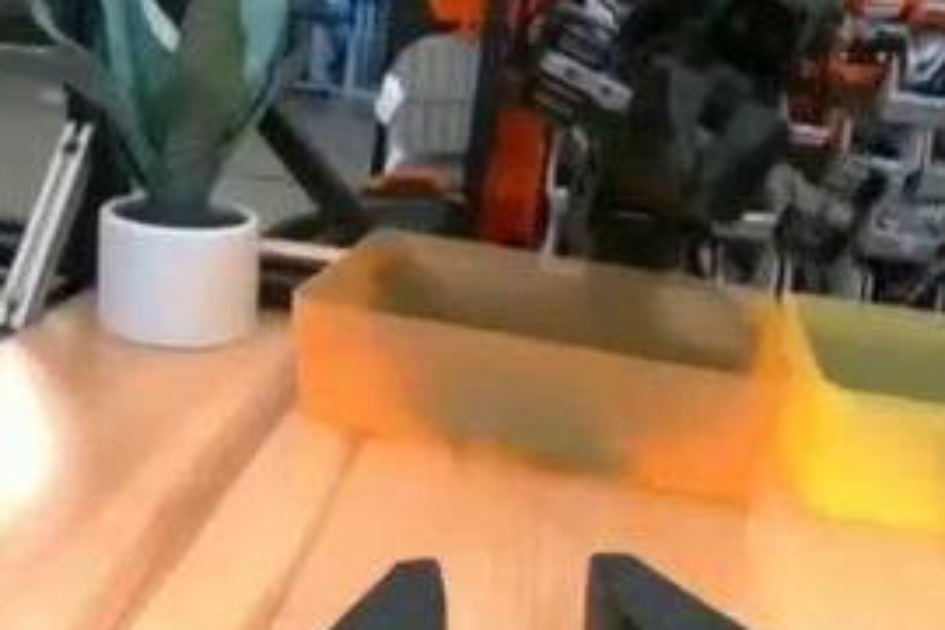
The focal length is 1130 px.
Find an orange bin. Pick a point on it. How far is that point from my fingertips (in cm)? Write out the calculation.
Where the fingertips would meet: pixel (508, 601), depth: about 10.9 cm
Orange bin: pixel (537, 369), depth: about 55.5 cm
Forward = object depth - fingertip depth = 55.5 - 10.9 = 44.6 cm
Right of the fingertips: about 5.7 cm
Down from the fingertips: about -3.8 cm
Total distance = sqrt(forward^2 + right^2 + down^2) = sqrt(44.6^2 + 5.7^2 + (-3.8)^2) = 45.1 cm
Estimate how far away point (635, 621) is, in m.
0.089
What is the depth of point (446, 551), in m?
0.477
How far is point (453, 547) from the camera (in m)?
0.481
